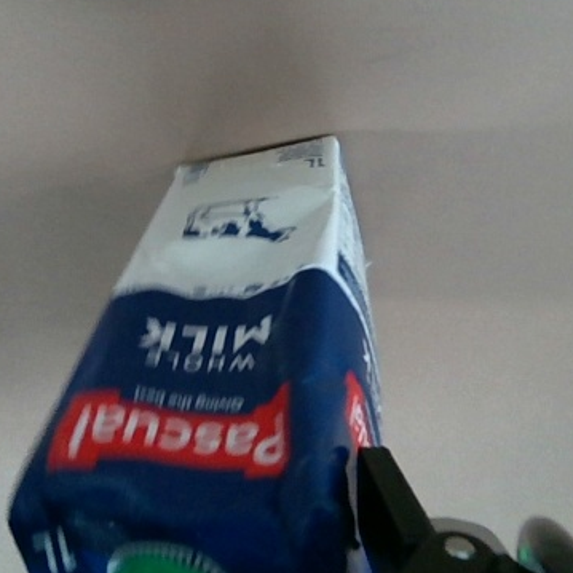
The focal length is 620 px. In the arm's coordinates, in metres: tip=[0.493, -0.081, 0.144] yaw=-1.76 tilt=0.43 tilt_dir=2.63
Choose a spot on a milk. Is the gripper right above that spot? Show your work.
Milk: pixel (230, 359)
Going straight down, the gripper lands at: (234, 205)
Gap right in the picture ≈ 0.014 m
Gap up in the picture ≈ 0.029 m (measured in the arm's xy plane; from this camera angle, the point appears below the landing spot)
Picture right, in the arm's axes = (cos(yaw), sin(yaw)) = (cos(-1.76), sin(-1.76)) = (-0.188, -0.982)
Picture up, in the arm's axes = (-sin(yaw), cos(yaw)) = (0.982, -0.188)
Move = gap right × picture right + gap up × picture up = 0.014 × (-0.188, -0.982) + 0.029 × (0.982, -0.188) = (0.026, -0.019) m
Target = tip + move = (0.493, -0.081) + (0.026, -0.019) = (0.519, -0.100) m
Distance to move = √(0.026² + (-0.019)²) = 0.032 m
Lined up (within 0.02 m)? 0.032 ≥ 0.02, so no
